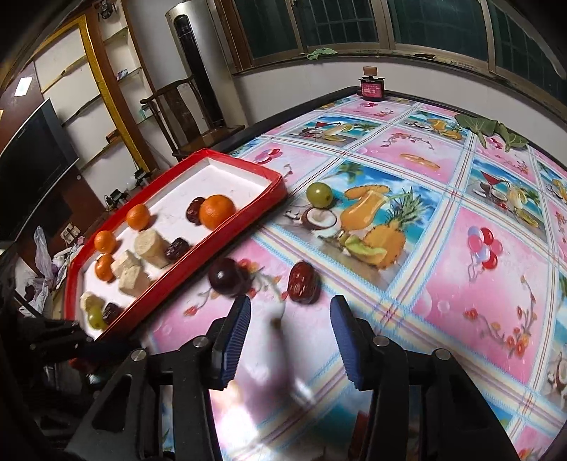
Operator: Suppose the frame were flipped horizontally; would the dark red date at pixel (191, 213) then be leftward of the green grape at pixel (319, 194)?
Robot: no
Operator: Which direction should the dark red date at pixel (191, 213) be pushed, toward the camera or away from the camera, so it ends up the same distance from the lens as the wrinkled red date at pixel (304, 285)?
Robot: toward the camera
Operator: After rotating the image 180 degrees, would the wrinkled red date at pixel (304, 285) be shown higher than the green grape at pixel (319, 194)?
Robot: yes
